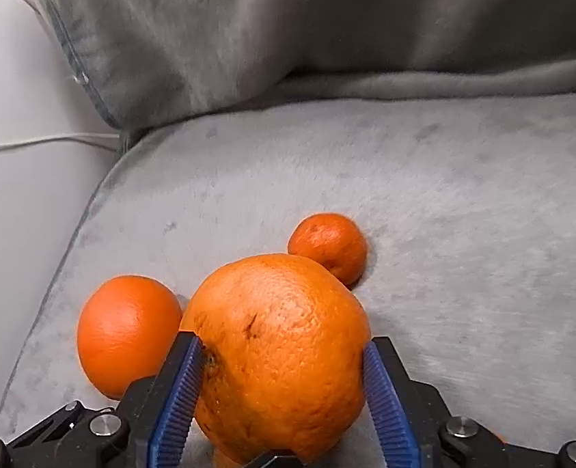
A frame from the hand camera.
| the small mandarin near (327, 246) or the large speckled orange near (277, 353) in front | The large speckled orange. |
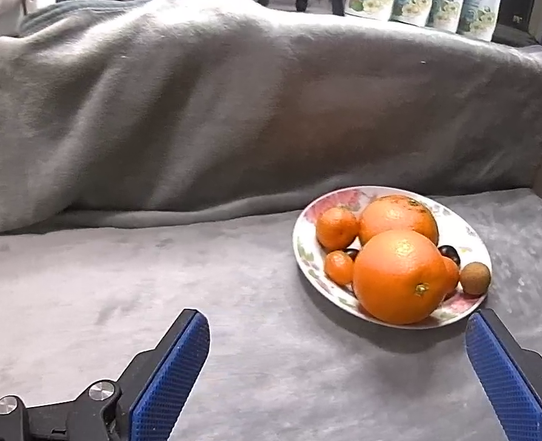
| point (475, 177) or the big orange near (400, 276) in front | The big orange near (400, 276). |
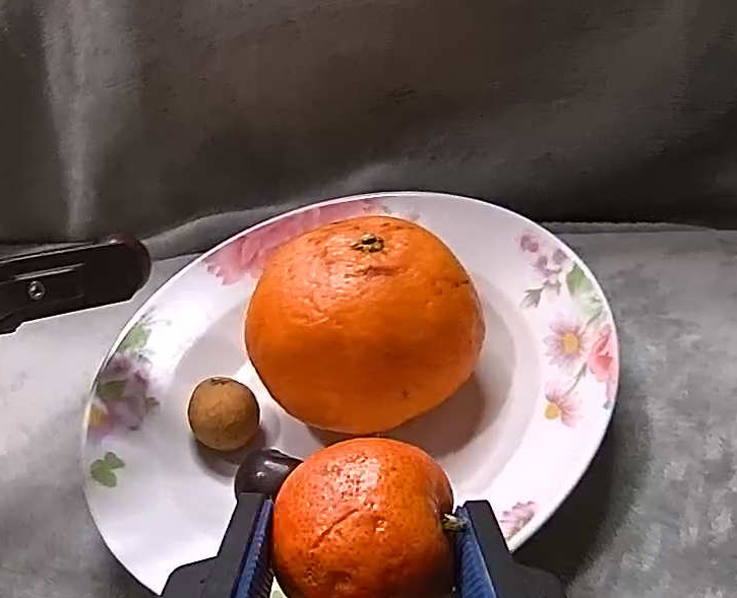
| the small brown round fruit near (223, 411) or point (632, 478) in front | Point (632, 478). |
